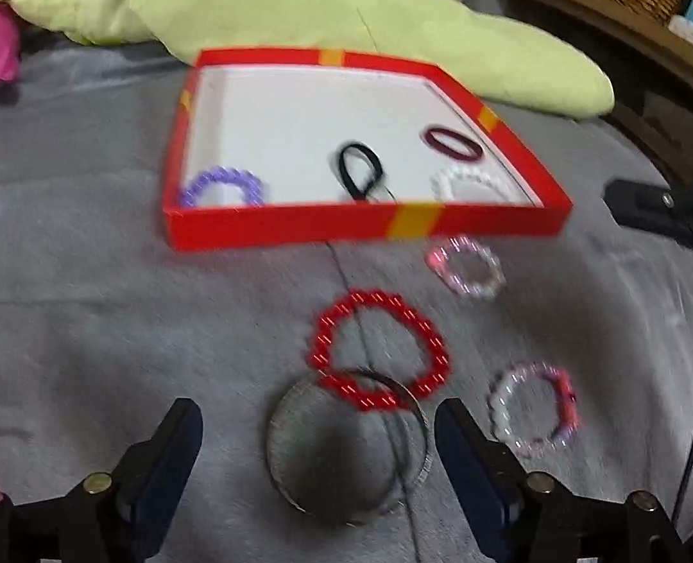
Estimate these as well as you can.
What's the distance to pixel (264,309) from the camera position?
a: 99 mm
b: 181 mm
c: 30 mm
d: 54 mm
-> b
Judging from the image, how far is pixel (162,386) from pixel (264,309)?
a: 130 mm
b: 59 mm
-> b
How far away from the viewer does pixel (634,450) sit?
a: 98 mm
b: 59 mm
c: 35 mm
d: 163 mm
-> d
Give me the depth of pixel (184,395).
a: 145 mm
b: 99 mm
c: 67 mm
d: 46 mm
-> a
